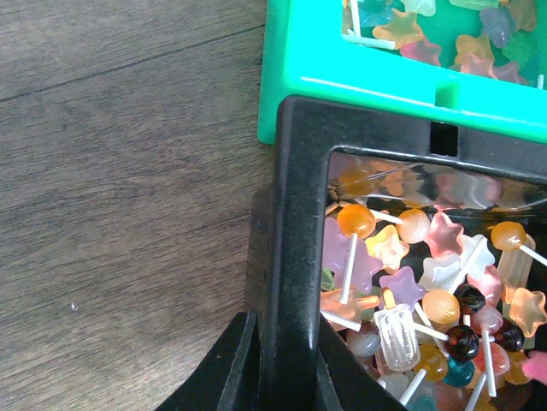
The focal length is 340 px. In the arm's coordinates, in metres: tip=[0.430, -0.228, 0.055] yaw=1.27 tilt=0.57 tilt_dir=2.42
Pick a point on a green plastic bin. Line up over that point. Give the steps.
Green plastic bin: pixel (308, 62)
Where the gripper would land: (253, 303)
Error right in the picture ≈ -0.002 m
Error up in the picture ≈ 0.061 m
Picture right, in the arm's axes = (cos(yaw), sin(yaw)) = (cos(1.27), sin(1.27)) = (0.296, 0.955)
Picture up, in the arm's axes = (-sin(yaw), cos(yaw)) = (-0.955, 0.296)
Move = error right × picture right + error up × picture up = -0.002 × (0.296, 0.955) + 0.061 × (-0.955, 0.296) = (-0.059, 0.016) m
Goal = tip + move = (0.430, -0.228) + (-0.059, 0.016) = (0.371, -0.212) m
Length of the move = √((-0.059)² + 0.016²) = 0.061 m
Lined up to begin with (within 0.02 m)? 0.061 ≥ 0.02, so no
